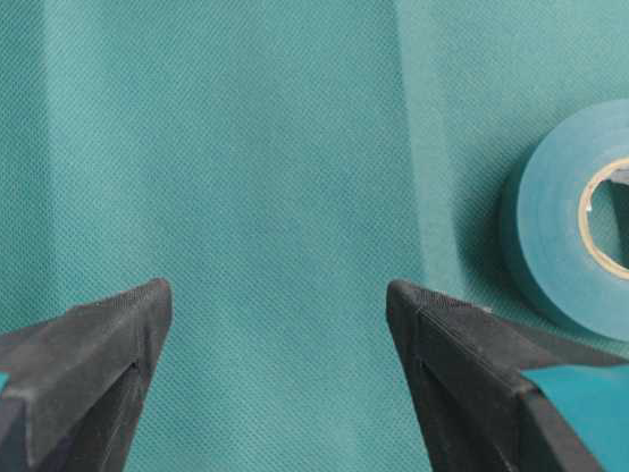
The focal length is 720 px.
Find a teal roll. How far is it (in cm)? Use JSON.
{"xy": [555, 227], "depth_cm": 20.9}
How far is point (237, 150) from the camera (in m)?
0.231
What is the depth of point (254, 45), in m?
0.235
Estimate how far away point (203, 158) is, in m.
0.231
